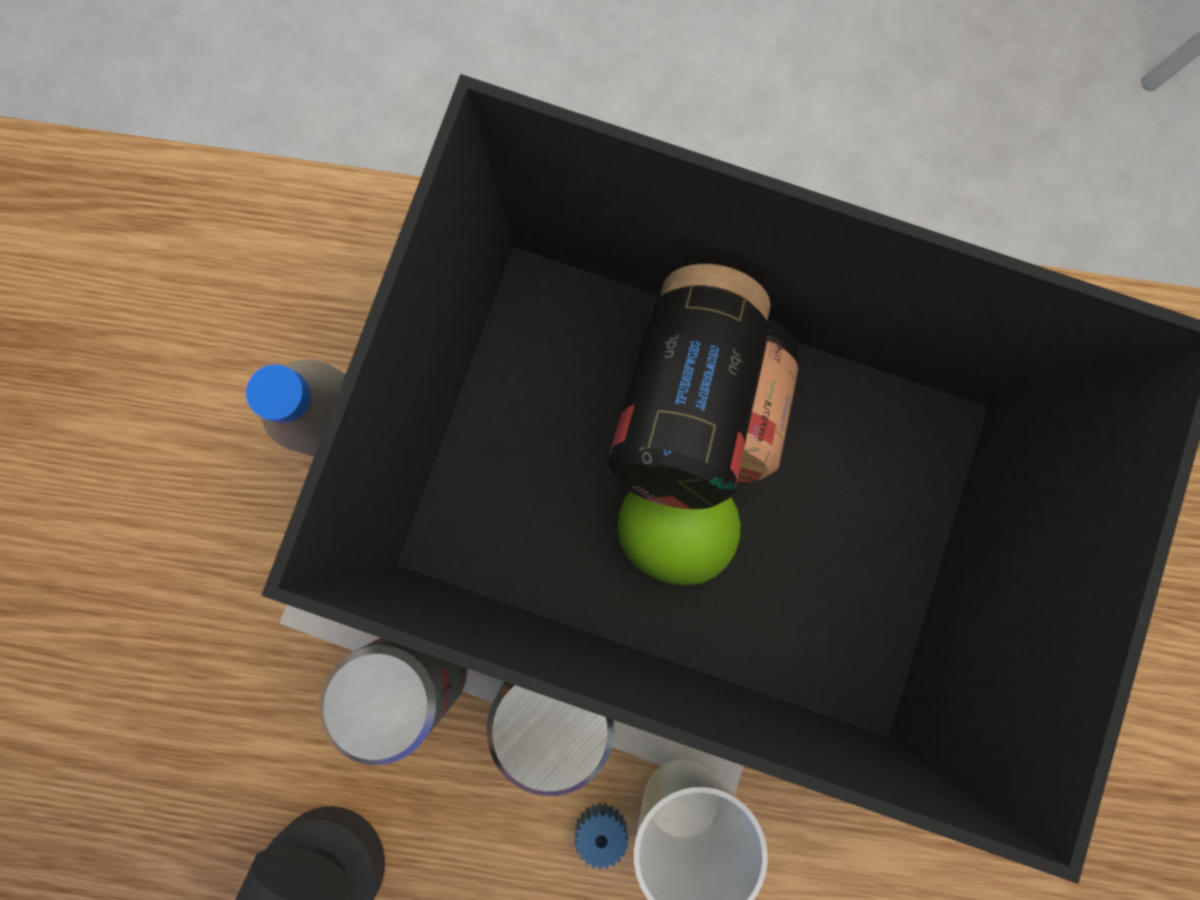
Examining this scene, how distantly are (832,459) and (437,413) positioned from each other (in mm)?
284

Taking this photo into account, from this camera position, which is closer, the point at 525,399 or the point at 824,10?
the point at 525,399

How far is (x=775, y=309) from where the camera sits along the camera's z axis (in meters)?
0.538

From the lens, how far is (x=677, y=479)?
425mm

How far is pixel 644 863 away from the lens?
1.583ft

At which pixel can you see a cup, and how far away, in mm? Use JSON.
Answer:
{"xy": [697, 838], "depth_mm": 552}

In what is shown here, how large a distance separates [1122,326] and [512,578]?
397mm

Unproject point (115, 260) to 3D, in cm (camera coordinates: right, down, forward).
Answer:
(-36.2, -14.2, 60.0)

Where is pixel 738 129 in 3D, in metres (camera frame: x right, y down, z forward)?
(0.216, -0.499, 1.250)

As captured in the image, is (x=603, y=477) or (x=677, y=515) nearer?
(x=677, y=515)

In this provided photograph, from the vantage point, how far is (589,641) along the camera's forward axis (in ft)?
1.731

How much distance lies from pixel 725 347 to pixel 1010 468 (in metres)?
0.228

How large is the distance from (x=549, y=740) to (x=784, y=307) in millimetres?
308

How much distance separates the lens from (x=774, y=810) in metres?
0.564

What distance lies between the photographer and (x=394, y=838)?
1.841ft

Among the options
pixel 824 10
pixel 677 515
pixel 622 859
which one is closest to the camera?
pixel 677 515

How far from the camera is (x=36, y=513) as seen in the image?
1.908 feet

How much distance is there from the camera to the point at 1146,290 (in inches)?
23.70
